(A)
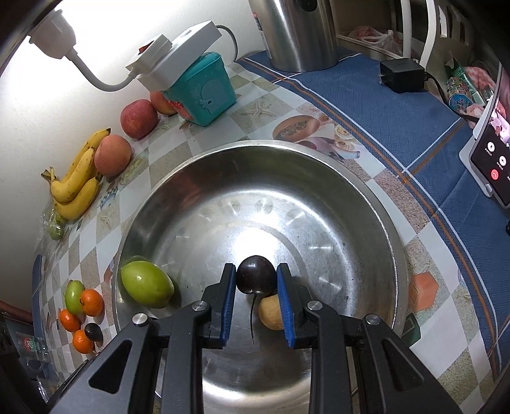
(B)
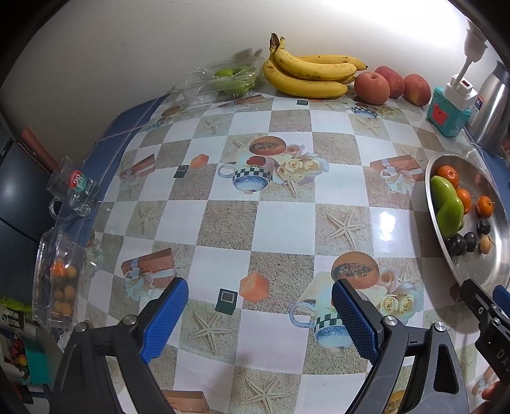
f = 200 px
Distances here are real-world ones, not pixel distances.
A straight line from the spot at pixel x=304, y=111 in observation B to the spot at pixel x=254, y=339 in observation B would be 336 mm long.
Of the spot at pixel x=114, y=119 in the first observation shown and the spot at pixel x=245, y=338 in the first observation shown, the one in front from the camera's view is the spot at pixel x=245, y=338 in the first observation shown.
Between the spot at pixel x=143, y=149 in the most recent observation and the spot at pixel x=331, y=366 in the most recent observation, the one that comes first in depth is the spot at pixel x=331, y=366 in the most recent observation.
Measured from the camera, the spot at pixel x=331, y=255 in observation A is 133 mm away.
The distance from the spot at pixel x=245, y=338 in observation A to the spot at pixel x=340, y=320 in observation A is 90 mm.
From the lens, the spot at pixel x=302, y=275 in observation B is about 187 mm away.
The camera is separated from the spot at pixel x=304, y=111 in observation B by 287 mm.
